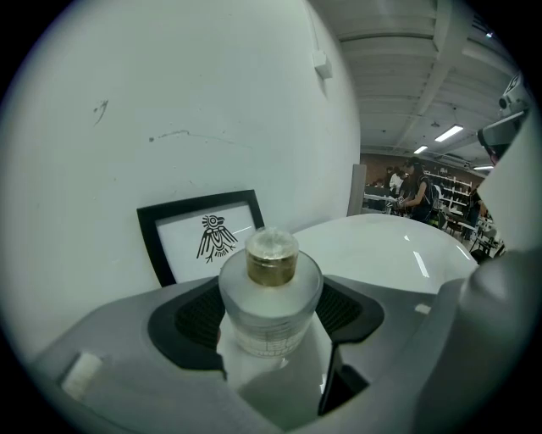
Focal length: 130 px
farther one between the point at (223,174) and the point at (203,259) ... point at (223,174)
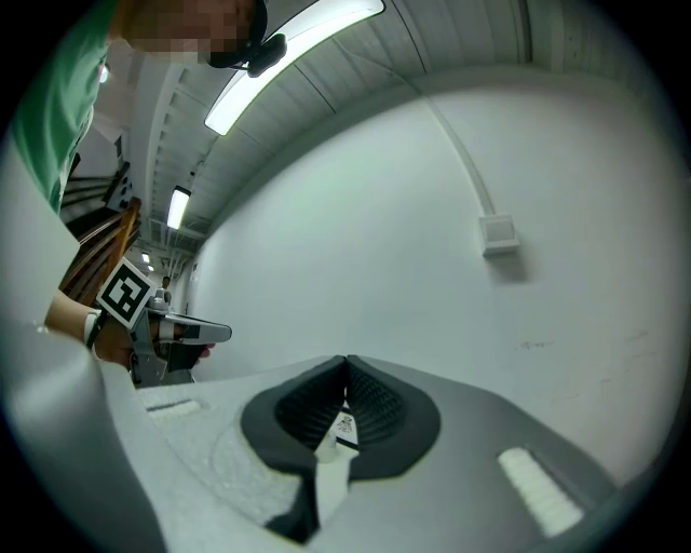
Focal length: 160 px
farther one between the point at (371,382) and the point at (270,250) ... point at (270,250)
